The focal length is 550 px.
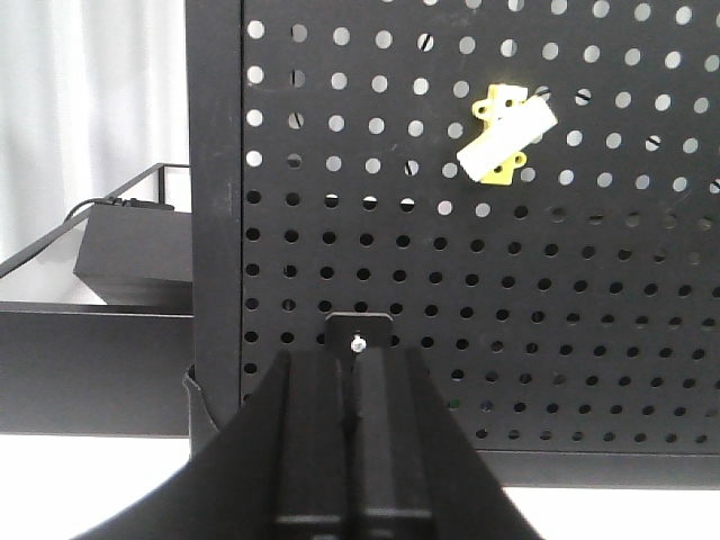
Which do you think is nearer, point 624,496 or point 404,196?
point 404,196

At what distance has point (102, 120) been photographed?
0.910 meters

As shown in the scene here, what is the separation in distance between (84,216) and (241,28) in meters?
0.287

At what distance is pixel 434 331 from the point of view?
0.249m

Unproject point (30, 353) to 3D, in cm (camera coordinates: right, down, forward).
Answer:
(-15.7, 5.3, 27.6)

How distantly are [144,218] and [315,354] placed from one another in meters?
0.222

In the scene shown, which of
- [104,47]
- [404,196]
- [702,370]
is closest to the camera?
[404,196]

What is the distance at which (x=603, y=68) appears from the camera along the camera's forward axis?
0.215 metres

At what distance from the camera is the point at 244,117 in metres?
0.214

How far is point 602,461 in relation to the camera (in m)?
0.274

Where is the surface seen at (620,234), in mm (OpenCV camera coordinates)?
(115, -5, 237)

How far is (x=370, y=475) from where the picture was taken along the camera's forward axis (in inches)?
2.85

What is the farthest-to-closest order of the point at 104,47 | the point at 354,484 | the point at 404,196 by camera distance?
the point at 104,47 > the point at 404,196 > the point at 354,484

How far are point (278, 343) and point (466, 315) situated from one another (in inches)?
3.42

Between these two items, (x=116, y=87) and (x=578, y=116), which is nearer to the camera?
(x=578, y=116)

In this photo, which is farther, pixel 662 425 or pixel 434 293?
pixel 662 425

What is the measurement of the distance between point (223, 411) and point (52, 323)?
0.096m

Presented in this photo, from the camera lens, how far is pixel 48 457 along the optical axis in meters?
0.281

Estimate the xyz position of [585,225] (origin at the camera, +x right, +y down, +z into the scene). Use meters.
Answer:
(0.100, -0.009, 0.234)

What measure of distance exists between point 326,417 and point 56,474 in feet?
0.806

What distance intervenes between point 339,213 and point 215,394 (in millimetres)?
101

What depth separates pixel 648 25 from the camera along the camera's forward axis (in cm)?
21.0

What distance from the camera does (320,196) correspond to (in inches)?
8.90
